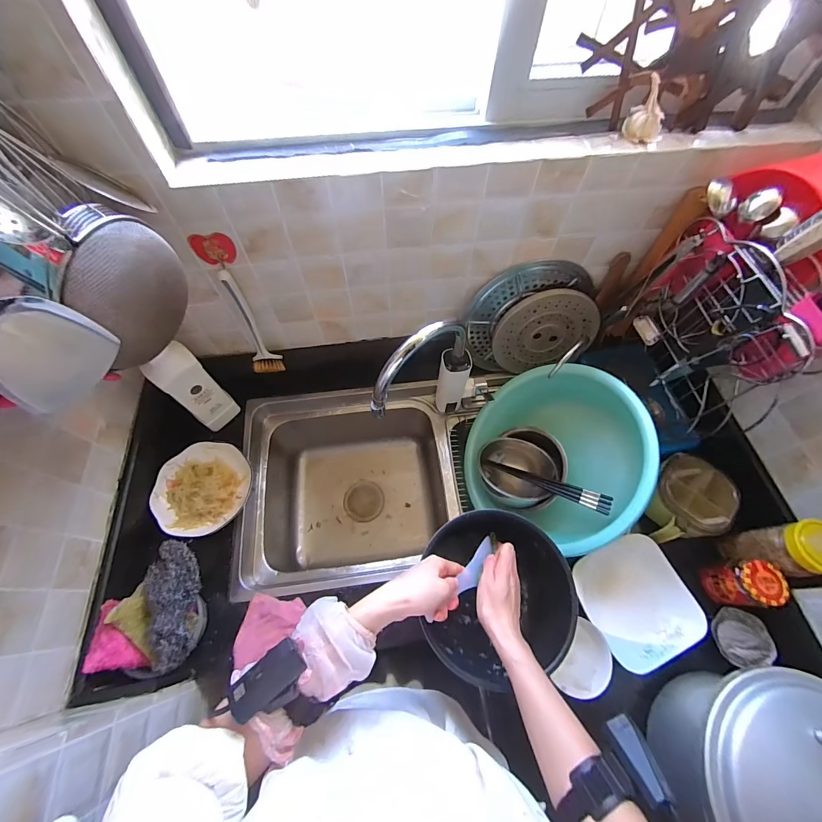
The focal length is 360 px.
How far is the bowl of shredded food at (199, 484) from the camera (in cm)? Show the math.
Edge pixels: (151, 490), (249, 490)
Actual size parallel to the image plane ≈ 19.9 cm
Size in pixels = 249 - 151 = 98 px
Depth = focal length · actual size / size in pixels = 360 · 19.9 / 98 = 73.1 cm
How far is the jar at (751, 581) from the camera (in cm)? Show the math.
Edge pixels: (701, 584), (788, 584)
Actual size parallel to the image plane ≈ 15.0 cm
Size in pixels = 788 - 701 = 87 px
Depth = focal length · actual size / size in pixels = 360 · 15.0 / 87 = 62.1 cm
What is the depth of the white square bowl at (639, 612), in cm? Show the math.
Edge pixels: (600, 548), (674, 658)
Actual size parallel to the image plane ≈ 24.0 cm
Size in pixels = √((674 - 600)² + (658 - 548)²) = 133 px
Depth = focal length · actual size / size in pixels = 360 · 24.0 / 133 = 65.0 cm
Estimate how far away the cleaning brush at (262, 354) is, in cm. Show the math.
Edge pixels: (226, 268), (266, 373)
Actual size parallel to the image plane ≈ 21.1 cm
Size in pixels = √((266 - 226)² + (373 - 268)²) = 112 px
Depth = focal length · actual size / size in pixels = 360 · 21.1 / 112 = 67.8 cm
